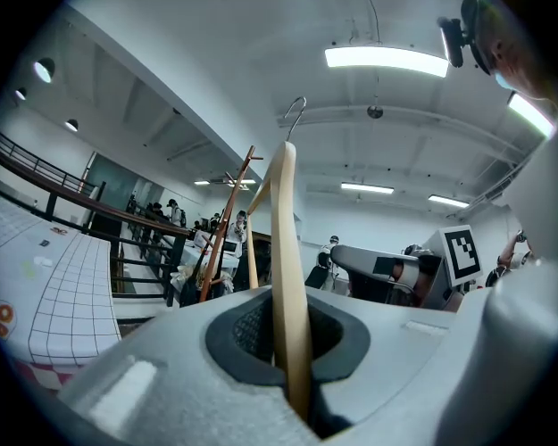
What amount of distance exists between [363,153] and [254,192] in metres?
3.65

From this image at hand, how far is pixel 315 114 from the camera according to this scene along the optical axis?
1975 millimetres

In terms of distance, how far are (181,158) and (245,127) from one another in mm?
4699

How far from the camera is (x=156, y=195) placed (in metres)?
4.86

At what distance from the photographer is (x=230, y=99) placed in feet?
4.35

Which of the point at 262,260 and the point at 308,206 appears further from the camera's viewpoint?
the point at 308,206

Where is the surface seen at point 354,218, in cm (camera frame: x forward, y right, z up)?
(391.8, 238.9, 12.2)

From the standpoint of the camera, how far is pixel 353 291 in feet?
0.57

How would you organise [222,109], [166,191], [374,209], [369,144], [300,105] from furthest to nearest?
[166,191] → [374,209] → [369,144] → [300,105] → [222,109]

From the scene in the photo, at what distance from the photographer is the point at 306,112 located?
195.5cm

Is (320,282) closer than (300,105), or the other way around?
(320,282)

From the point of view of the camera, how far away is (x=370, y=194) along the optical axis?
11.276ft

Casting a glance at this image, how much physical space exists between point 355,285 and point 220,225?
68.1 centimetres

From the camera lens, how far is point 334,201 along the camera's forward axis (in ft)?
14.04

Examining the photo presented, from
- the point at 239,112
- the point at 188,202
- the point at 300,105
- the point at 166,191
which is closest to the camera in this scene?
the point at 239,112

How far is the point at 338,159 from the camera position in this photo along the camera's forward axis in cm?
291.4

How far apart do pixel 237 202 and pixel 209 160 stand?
2.17m

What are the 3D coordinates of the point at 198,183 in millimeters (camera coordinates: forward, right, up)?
(5405, -3614, 1783)

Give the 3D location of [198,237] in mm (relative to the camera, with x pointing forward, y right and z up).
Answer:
(1990, -1300, -242)

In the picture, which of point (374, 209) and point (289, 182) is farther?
point (374, 209)

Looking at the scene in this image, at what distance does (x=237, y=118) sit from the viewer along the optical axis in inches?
59.92

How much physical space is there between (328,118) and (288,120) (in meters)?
0.74

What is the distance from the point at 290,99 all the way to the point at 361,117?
1246 mm
